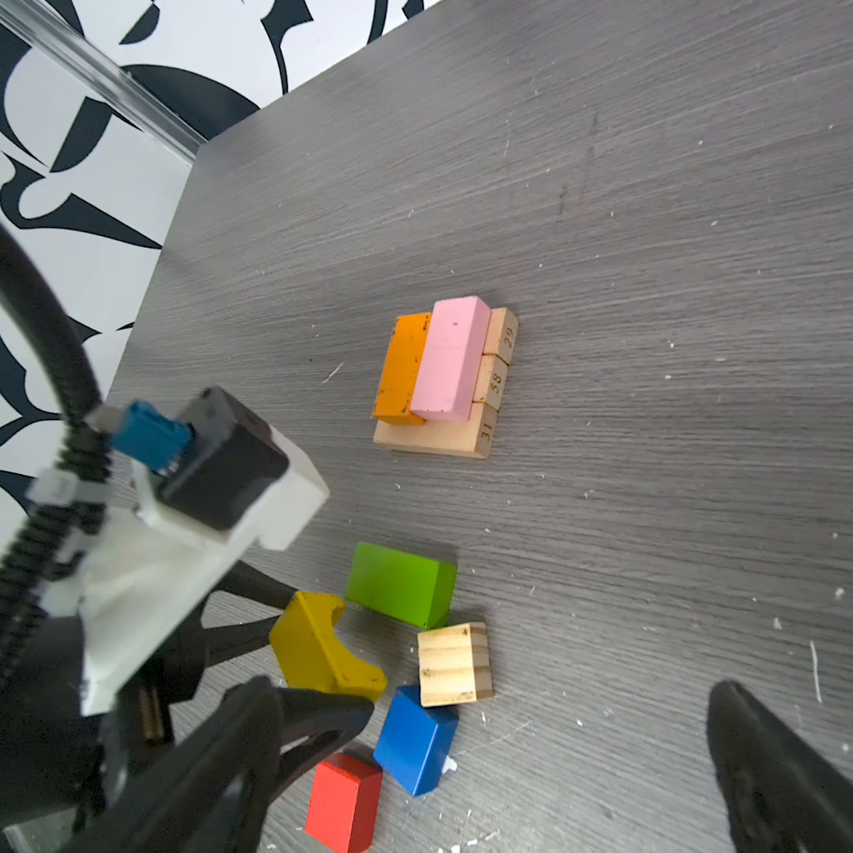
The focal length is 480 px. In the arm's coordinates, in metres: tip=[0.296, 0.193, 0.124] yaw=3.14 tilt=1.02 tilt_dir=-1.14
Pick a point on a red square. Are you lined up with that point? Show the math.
Red square: at (345, 802)
Spot straight below the gripper: (657, 678)
Error right in the image ≈ -0.144 m
Error up in the image ≈ -0.049 m
Image right, in the arm's axes = (cos(yaw), sin(yaw)) = (cos(3.14), sin(3.14)) = (-1.000, 0.002)
Image up, in the arm's axes = (-sin(yaw), cos(yaw)) = (-0.002, -1.000)
Move = error right × image right + error up × image up = -0.144 × (-1.000, 0.002) + (-0.049) × (-0.002, -1.000) = (0.144, 0.049) m
New position = tip + move = (0.296, 0.193) + (0.144, 0.049) = (0.440, 0.242) m
Length of the move = √(0.144² + 0.049²) = 0.152 m
Lined up (within 0.02 m)? 0.152 ≥ 0.02, so no
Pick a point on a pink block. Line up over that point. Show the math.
Pink block: at (451, 357)
Spot straight below the gripper: (657, 678)
Error right in the image ≈ -0.074 m
Error up in the image ≈ 0.139 m
Image right, in the arm's axes = (cos(yaw), sin(yaw)) = (cos(3.14), sin(3.14)) = (-1.000, 0.002)
Image up, in the arm's axes = (-sin(yaw), cos(yaw)) = (-0.002, -1.000)
Move = error right × image right + error up × image up = -0.074 × (-1.000, 0.002) + 0.139 × (-0.002, -1.000) = (0.074, -0.139) m
New position = tip + move = (0.296, 0.193) + (0.074, -0.139) = (0.370, 0.054) m
Length of the move = √(0.074² + (-0.139)²) = 0.157 m
Lined up before the move (within 0.02 m)? 0.157 ≥ 0.02, so no
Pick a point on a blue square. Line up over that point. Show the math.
Blue square: at (419, 738)
Spot straight below the gripper: (657, 678)
Error right in the image ≈ -0.102 m
Error up in the image ≈ -0.022 m
Image right, in the arm's axes = (cos(yaw), sin(yaw)) = (cos(3.14), sin(3.14)) = (-1.000, 0.002)
Image up, in the arm's axes = (-sin(yaw), cos(yaw)) = (-0.002, -1.000)
Move = error right × image right + error up × image up = -0.102 × (-1.000, 0.002) + (-0.022) × (-0.002, -1.000) = (0.102, 0.022) m
New position = tip + move = (0.296, 0.193) + (0.102, 0.022) = (0.398, 0.215) m
Length of the move = √(0.102² + 0.022²) = 0.104 m
Lined up before the move (within 0.02 m)? 0.104 ≥ 0.02, so no
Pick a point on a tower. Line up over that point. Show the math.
Tower: at (438, 436)
Spot straight below the gripper: (657, 678)
Error right in the image ≈ -0.094 m
Error up in the image ≈ 0.108 m
Image right, in the arm's axes = (cos(yaw), sin(yaw)) = (cos(3.14), sin(3.14)) = (-1.000, 0.002)
Image up, in the arm's axes = (-sin(yaw), cos(yaw)) = (-0.002, -1.000)
Move = error right × image right + error up × image up = -0.094 × (-1.000, 0.002) + 0.108 × (-0.002, -1.000) = (0.094, -0.108) m
New position = tip + move = (0.296, 0.193) + (0.094, -0.108) = (0.390, 0.085) m
Length of the move = √(0.094² + (-0.108)²) = 0.143 m
Lined up before the move (within 0.02 m)? 0.143 ≥ 0.02, so no
